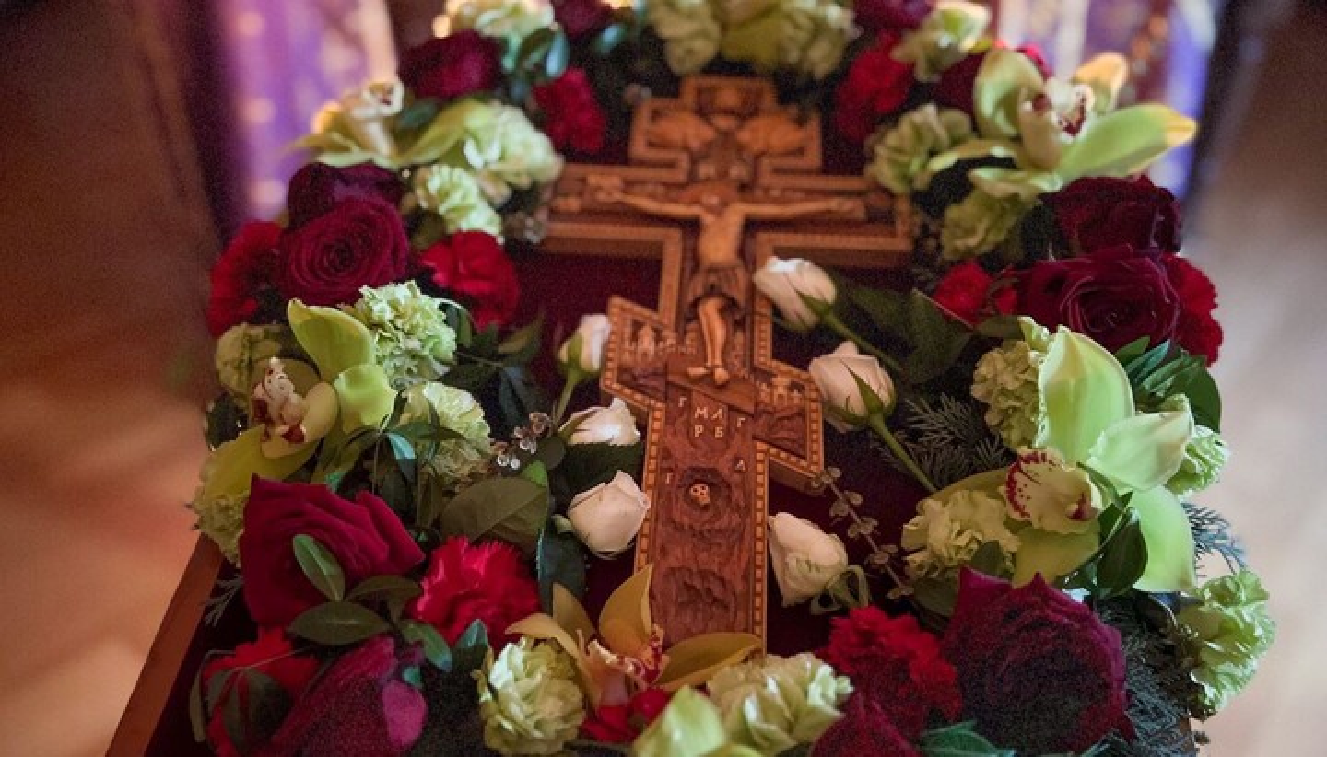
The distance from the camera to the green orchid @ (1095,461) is 836 millimetres.
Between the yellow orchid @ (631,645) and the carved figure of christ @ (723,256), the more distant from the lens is the carved figure of christ.
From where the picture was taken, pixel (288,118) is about 1320 millimetres away.
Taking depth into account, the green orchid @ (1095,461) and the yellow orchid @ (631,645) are 209 millimetres apart.
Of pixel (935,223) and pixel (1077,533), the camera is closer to pixel (1077,533).
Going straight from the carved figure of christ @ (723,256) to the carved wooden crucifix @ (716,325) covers 52 millimetres.
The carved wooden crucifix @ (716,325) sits 985 millimetres from the camera.
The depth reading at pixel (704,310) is 996 millimetres.
